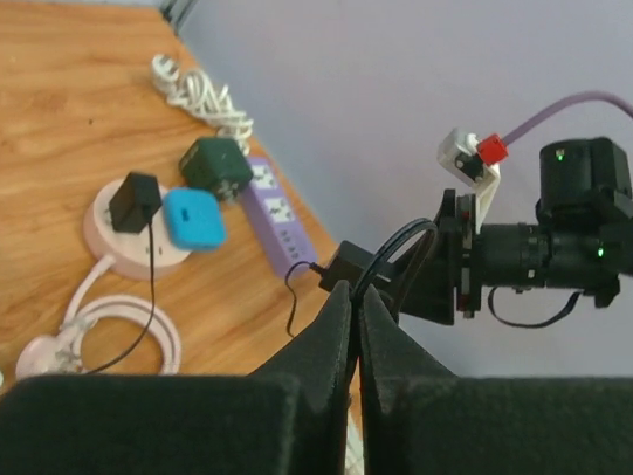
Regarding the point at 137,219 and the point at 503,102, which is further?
the point at 503,102

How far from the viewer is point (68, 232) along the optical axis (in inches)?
18.77

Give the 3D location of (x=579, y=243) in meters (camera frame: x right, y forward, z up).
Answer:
(0.214, 0.394, -0.005)

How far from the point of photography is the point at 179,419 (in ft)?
0.110

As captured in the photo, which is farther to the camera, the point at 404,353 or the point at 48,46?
the point at 48,46

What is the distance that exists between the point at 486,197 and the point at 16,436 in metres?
0.406

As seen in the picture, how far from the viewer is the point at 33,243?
1.481ft

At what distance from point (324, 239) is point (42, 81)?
37.7 cm

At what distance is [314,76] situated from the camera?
0.719 metres

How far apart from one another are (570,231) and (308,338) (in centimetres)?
37.3

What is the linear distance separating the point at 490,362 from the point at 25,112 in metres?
0.657

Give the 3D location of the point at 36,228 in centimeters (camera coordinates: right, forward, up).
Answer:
(-24.3, 46.0, 0.8)

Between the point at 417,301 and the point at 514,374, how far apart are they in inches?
13.92

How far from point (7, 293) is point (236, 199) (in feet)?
0.897

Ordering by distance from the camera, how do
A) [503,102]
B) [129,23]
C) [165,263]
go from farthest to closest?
[129,23], [503,102], [165,263]

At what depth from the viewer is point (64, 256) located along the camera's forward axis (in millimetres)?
463

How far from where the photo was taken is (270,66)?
0.751 m

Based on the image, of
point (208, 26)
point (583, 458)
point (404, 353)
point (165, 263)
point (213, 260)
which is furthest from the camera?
point (208, 26)

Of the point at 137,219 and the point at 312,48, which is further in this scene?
the point at 312,48

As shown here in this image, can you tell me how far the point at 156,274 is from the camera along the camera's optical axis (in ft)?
1.622

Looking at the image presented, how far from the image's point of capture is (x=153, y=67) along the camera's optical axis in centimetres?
60.9

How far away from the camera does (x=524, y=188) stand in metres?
0.620

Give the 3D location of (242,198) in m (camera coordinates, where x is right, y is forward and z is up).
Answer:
(-0.090, 0.634, 0.049)
